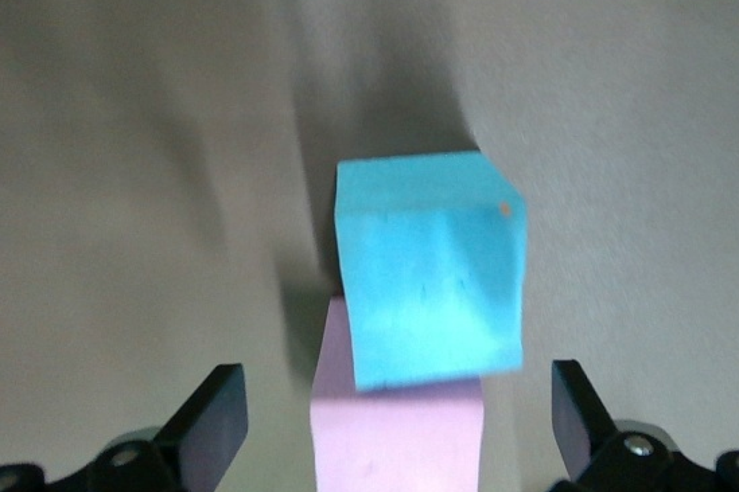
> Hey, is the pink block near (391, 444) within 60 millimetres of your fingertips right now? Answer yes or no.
Yes
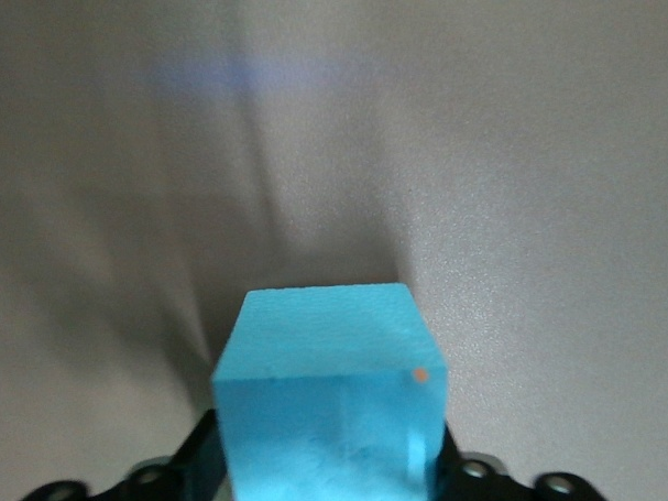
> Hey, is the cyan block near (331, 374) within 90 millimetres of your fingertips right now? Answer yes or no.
Yes
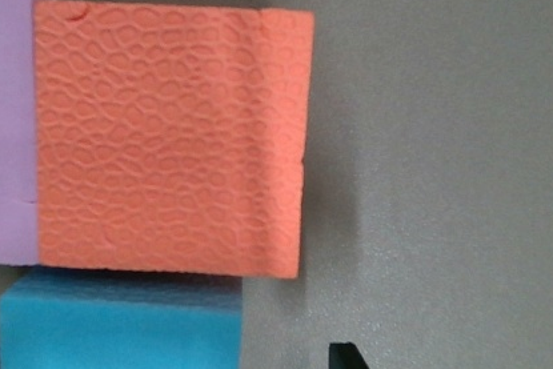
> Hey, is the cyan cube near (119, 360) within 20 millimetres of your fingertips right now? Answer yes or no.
No
